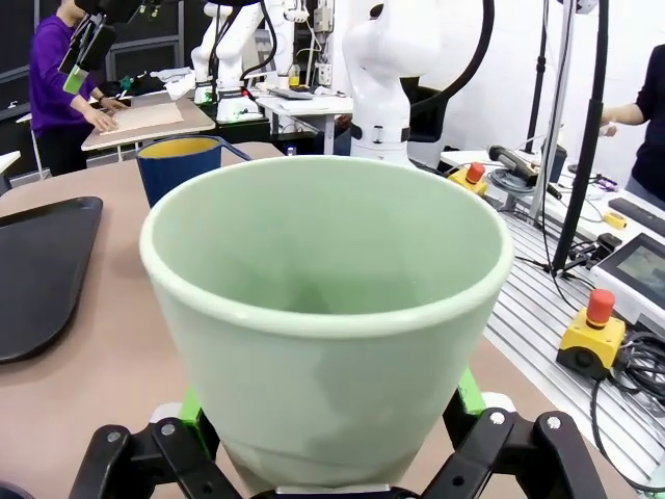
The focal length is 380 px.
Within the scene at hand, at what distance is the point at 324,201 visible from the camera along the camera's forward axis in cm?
12.6

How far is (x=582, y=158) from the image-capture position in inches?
17.49

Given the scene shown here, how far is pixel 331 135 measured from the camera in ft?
6.294

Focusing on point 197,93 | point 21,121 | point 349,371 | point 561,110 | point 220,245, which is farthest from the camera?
point 21,121

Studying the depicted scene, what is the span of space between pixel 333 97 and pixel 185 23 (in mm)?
2909

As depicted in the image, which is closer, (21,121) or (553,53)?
(553,53)

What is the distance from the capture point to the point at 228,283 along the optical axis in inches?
4.68

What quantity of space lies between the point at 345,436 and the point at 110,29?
496 mm

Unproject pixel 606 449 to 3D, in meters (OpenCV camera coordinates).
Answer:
(0.312, 0.220, 0.303)

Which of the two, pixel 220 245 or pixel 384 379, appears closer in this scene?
pixel 384 379

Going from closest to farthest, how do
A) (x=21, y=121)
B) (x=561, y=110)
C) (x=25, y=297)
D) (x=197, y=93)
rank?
(x=25, y=297) < (x=561, y=110) < (x=197, y=93) < (x=21, y=121)

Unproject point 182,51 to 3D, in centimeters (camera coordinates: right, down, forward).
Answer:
(-177.9, -243.9, 379.6)

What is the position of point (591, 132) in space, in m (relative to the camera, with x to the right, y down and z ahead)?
(0.364, -0.172, 0.418)

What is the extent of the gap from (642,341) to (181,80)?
12.275 ft

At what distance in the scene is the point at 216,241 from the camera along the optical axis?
0.368 feet

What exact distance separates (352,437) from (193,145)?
1.086 ft

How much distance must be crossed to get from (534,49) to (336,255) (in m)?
2.683

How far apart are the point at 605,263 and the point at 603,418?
32.0cm

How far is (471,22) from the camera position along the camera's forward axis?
2.511 meters

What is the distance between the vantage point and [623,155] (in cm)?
159.9

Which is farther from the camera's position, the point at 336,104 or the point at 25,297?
the point at 336,104

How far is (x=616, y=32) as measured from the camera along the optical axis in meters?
1.384

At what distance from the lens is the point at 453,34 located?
2.738m
